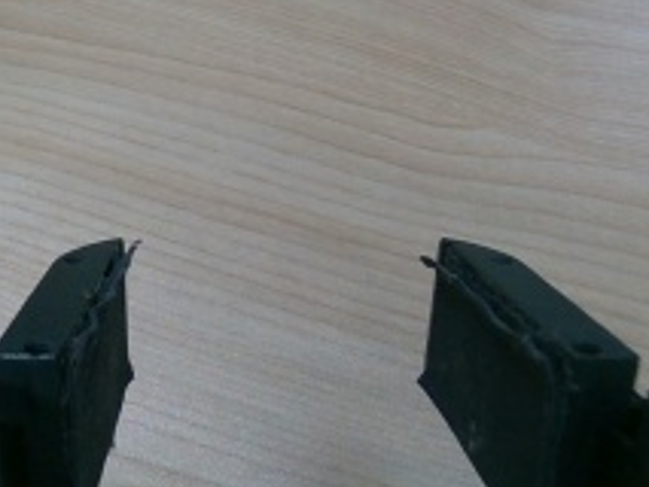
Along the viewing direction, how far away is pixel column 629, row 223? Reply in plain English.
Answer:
I'd say 7.4 inches.
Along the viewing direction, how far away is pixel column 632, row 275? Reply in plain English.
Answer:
I'd say 7.0 inches.
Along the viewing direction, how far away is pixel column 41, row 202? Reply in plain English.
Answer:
I'd say 6.7 inches.
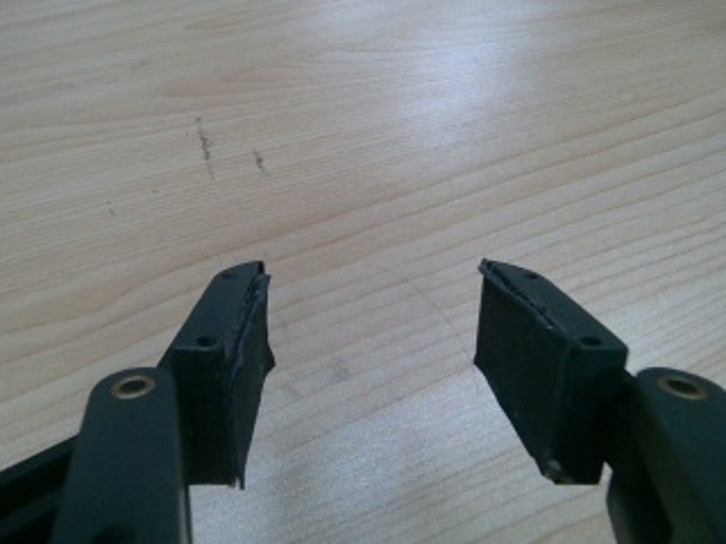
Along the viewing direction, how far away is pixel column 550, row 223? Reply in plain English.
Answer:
I'd say 7.6 inches.
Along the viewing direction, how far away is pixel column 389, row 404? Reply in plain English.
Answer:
I'd say 6.0 inches.
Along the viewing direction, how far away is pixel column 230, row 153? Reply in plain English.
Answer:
I'd say 8.4 inches.
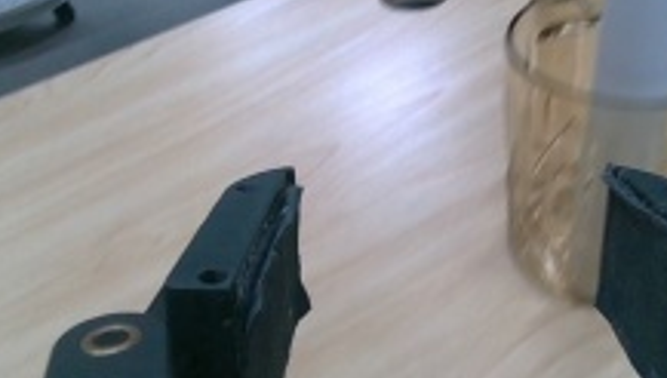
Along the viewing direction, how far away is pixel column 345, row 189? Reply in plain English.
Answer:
I'd say 12.8 inches.
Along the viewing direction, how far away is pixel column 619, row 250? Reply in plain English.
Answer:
I'd say 3.6 inches.
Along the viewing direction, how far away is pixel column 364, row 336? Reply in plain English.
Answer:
I'd say 10.3 inches.
